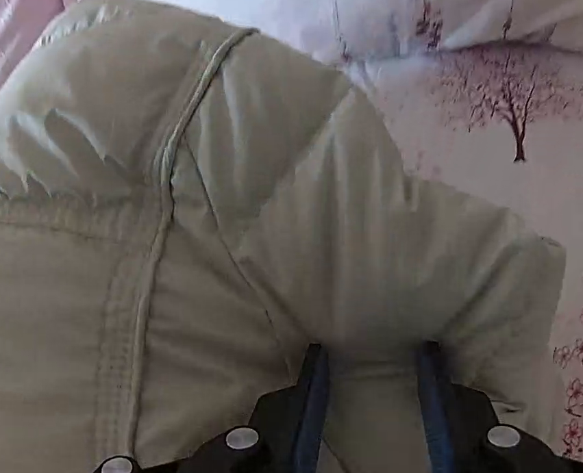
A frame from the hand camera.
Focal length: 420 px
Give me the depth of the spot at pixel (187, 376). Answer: The spot at pixel (187, 376) sits about 115 mm away.
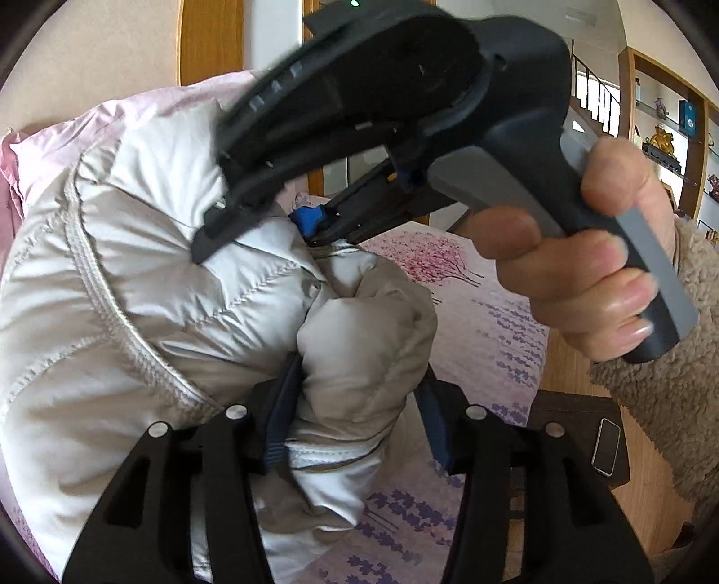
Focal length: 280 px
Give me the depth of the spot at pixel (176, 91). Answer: The spot at pixel (176, 91) sits about 261 mm away.
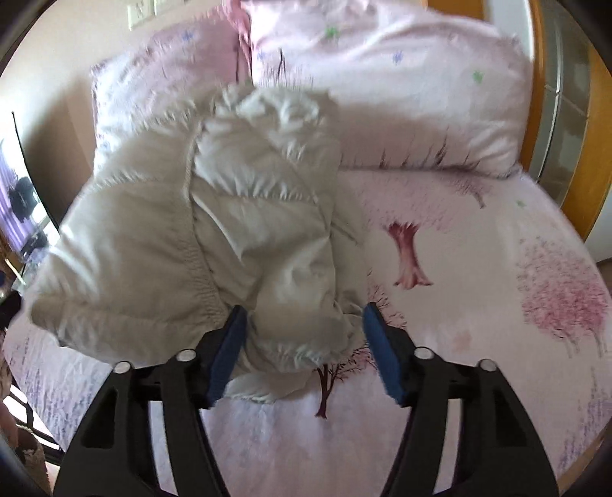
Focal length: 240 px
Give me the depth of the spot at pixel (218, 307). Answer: The spot at pixel (218, 307) sits about 116 mm away.
